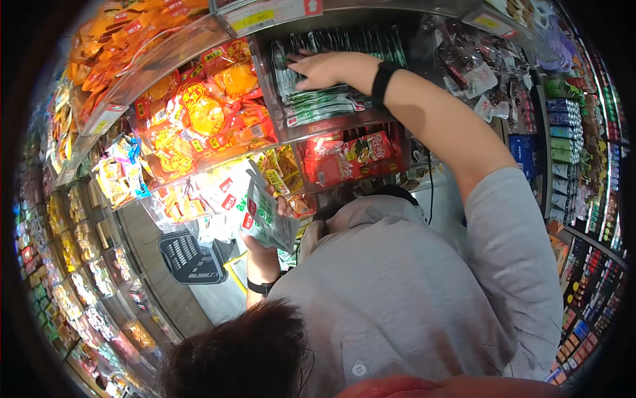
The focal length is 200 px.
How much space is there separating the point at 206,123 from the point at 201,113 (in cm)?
2.1

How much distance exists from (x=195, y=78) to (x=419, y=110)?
0.356 meters

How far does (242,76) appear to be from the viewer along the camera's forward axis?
0.895ft

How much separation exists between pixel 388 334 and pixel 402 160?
509mm

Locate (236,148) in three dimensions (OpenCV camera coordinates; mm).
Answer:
(-147, -92, 308)

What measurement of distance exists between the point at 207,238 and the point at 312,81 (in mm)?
789

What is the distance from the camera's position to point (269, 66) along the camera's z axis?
13.42 inches

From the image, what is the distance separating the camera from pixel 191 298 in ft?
5.399

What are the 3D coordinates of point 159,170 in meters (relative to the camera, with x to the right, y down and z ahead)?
(-0.377, -0.075, 0.345)

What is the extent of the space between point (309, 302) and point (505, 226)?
0.230 m

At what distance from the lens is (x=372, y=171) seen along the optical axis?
57.1 cm

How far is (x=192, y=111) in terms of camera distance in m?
0.265

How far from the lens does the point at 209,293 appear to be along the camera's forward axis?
1.508 m

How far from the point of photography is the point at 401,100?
21.4 cm

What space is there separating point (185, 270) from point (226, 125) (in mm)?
1355

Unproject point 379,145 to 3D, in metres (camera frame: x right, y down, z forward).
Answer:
(0.153, -0.162, 0.534)

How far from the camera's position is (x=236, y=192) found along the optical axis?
259mm

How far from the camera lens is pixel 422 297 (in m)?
0.161
